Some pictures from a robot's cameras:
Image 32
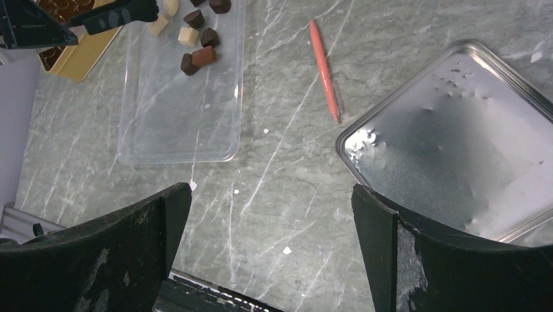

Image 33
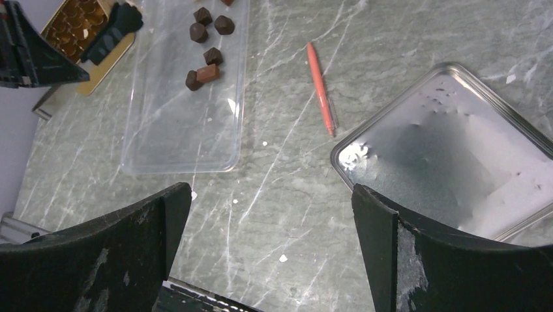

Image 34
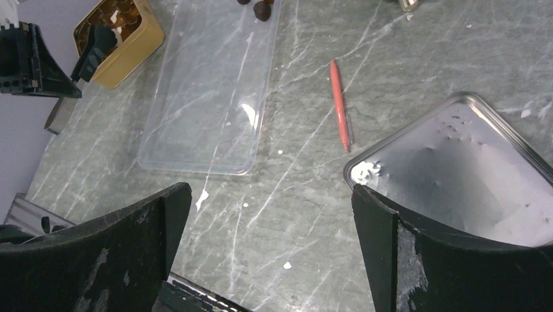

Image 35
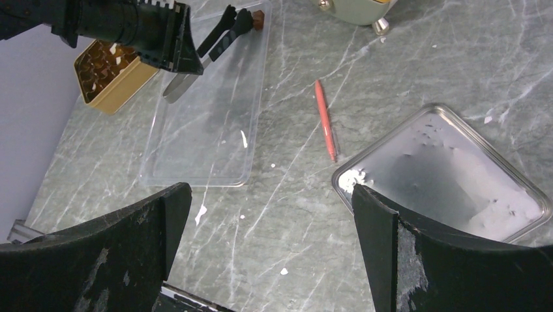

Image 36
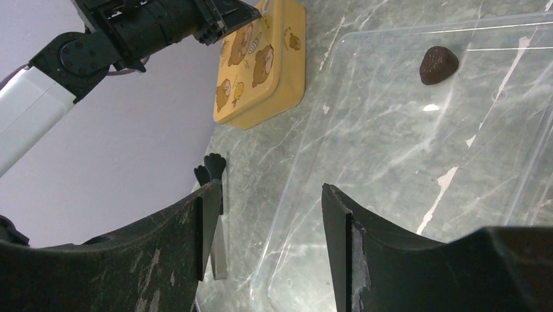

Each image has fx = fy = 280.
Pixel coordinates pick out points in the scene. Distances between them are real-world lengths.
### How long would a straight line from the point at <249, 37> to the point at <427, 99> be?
The direct distance between the point at <249, 37> and the point at <427, 99> works out to 0.305 m.

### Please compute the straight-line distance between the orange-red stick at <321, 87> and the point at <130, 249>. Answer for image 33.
In the real scene, the orange-red stick at <321, 87> and the point at <130, 249> are separated by 0.330 m, point to point.

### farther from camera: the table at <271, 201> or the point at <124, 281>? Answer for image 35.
Between the table at <271, 201> and the point at <124, 281>, the greater distance from the camera belongs to the table at <271, 201>.

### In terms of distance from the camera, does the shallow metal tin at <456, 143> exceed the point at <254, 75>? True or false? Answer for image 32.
False.

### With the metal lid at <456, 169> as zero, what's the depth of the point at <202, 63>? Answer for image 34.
Behind the metal lid at <456, 169>, at a greater camera distance, sits the point at <202, 63>, by 0.212 m.

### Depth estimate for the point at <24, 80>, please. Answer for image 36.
The point at <24, 80> is at a depth of 0.298 m.

